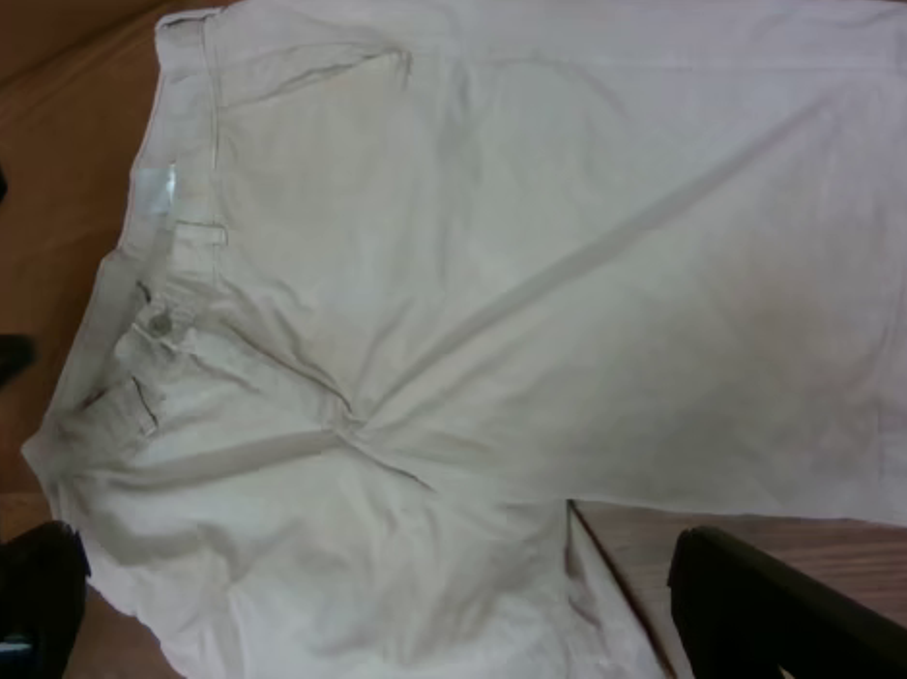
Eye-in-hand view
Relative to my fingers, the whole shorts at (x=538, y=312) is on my right.
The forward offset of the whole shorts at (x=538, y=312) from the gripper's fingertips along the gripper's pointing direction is 29.0 centimetres.
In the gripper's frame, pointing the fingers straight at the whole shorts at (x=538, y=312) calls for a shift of 9.9 centimetres to the right and 8.3 centimetres down.
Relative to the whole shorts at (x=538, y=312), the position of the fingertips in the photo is lower.
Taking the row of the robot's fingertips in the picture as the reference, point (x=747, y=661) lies below it.
